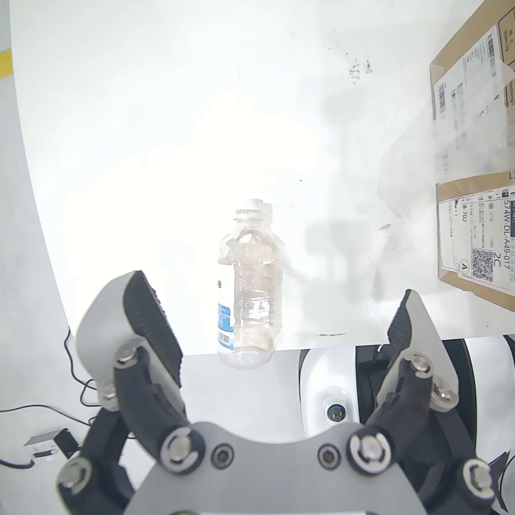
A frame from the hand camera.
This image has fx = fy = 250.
**Question:** Estimate the actual length of the bottle @ (249, 262). In cm, please. Number only.
**Answer:** 19.0

**Question:** The bottle @ (249, 262) is how far from the camera in cm? Number only.
**Answer:** 26.9

